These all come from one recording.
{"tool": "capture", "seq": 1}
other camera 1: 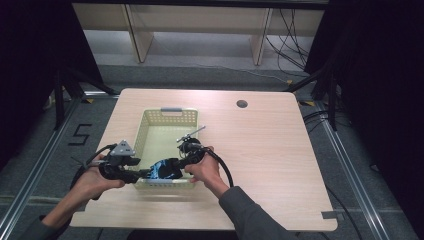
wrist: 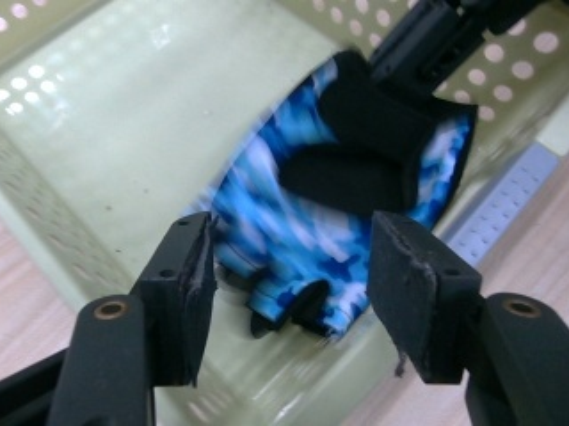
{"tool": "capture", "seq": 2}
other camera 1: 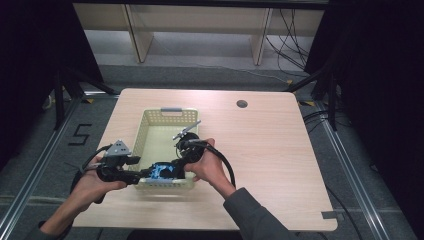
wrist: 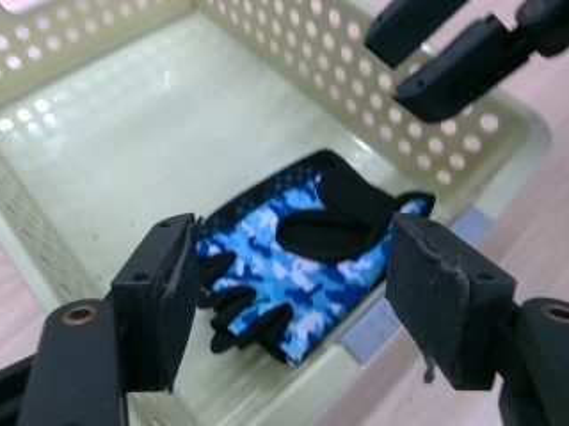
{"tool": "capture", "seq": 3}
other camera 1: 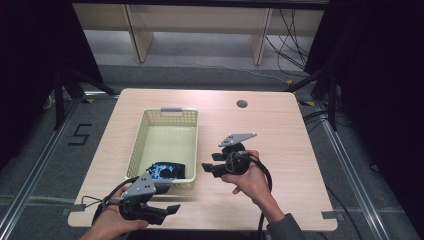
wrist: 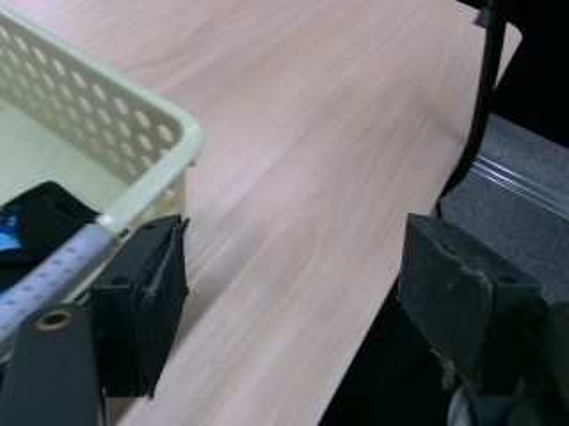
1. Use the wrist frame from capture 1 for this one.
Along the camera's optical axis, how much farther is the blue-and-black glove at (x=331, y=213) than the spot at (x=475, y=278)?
Approximately 0.09 m.
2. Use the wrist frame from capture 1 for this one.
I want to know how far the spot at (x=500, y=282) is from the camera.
About 0.20 m from the camera.
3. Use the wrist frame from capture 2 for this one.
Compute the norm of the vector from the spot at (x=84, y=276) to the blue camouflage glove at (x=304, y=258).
Estimated: 0.12 m.
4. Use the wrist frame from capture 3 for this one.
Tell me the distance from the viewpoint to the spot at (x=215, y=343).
0.20 m or so.
